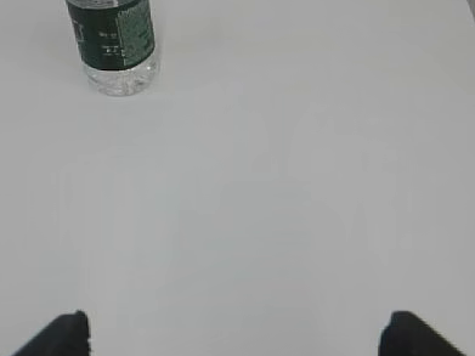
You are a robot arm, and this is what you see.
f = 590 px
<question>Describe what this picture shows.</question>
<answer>The lower part of a clear bottle with a dark green label stands near the top left of a mostly empty pale surface, with two dark gripper tips at the bottom corners.</answer>
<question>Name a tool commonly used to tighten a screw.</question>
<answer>A screwdriver</answer>
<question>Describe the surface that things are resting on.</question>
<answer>It is a plain, smooth, white or light grey surface.</answer>
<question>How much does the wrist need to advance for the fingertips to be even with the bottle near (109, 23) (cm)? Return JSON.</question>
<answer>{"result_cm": 33.5}</answer>
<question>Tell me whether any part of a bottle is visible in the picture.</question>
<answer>Yes, part of one is.</answer>
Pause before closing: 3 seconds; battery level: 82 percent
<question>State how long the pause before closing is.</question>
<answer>3 seconds</answer>
